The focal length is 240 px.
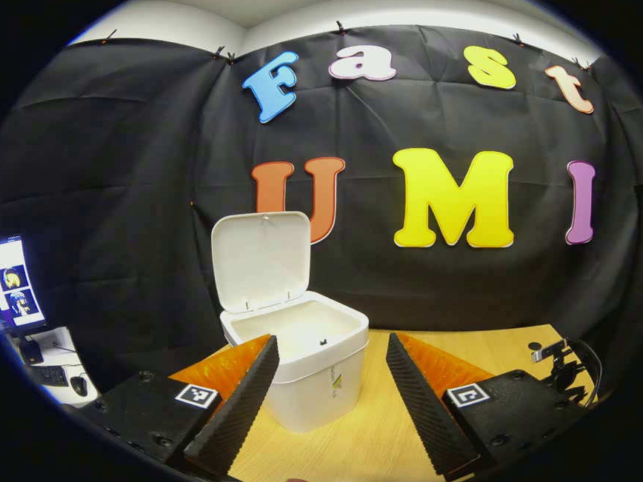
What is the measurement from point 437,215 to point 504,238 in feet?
0.689

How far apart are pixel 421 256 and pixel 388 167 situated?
0.292 metres

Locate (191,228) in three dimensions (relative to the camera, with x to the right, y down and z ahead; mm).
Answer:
(-495, -53, 803)

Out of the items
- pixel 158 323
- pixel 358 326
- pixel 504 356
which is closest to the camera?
pixel 358 326

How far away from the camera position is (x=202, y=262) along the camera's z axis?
2.737 feet

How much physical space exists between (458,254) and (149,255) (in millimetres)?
991

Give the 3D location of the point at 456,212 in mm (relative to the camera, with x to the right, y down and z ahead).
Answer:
(355, -85, 547)

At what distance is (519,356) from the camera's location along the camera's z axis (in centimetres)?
41.5

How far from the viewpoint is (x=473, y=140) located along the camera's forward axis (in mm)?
499

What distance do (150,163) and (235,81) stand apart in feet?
1.707

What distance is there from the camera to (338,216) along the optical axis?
2.201ft

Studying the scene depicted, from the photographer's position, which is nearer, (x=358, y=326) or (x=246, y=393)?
(x=246, y=393)

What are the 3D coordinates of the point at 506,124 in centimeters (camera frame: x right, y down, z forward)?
(51.8, -38.5, 43.9)

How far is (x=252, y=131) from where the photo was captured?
74.2cm

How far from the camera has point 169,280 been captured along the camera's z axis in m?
0.740

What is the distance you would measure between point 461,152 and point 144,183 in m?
1.004

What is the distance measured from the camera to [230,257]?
1.213 feet

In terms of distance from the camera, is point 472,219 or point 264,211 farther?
point 264,211

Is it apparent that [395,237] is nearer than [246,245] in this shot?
No

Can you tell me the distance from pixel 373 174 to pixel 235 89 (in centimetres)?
71.9

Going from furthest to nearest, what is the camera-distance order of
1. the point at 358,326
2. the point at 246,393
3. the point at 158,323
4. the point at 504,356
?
the point at 158,323, the point at 504,356, the point at 358,326, the point at 246,393

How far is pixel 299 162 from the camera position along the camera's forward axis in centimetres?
69.5

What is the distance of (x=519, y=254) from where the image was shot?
1.592ft
